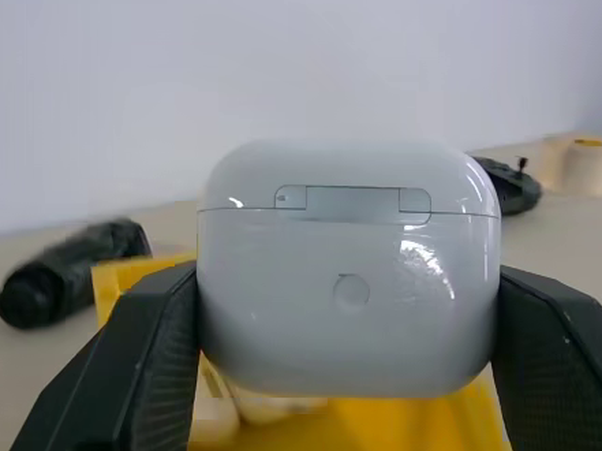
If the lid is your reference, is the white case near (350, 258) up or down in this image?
down

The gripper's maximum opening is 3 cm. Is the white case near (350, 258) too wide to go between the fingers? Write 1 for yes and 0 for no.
1

